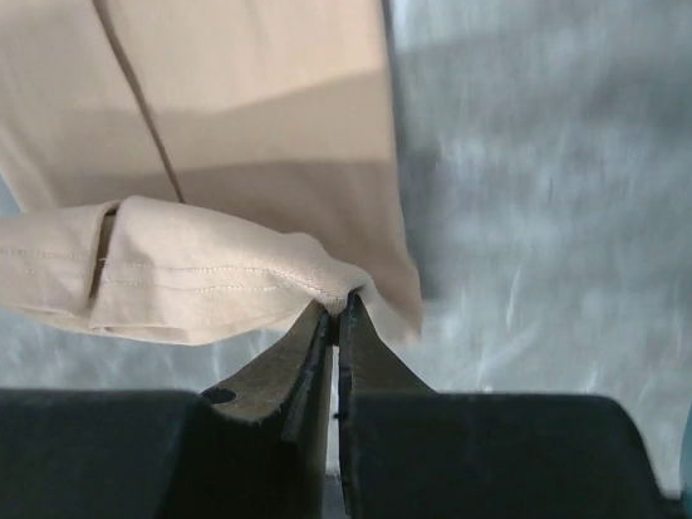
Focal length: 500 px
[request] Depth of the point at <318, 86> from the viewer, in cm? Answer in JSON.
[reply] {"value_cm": 20.6}
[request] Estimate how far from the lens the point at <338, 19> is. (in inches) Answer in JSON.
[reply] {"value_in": 7.4}
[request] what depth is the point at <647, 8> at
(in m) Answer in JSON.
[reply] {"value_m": 0.162}
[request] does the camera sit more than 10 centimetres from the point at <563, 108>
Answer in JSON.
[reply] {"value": true}
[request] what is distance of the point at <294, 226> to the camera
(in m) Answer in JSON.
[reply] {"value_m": 0.247}
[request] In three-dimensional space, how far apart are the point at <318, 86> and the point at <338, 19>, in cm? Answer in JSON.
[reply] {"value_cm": 2.8}
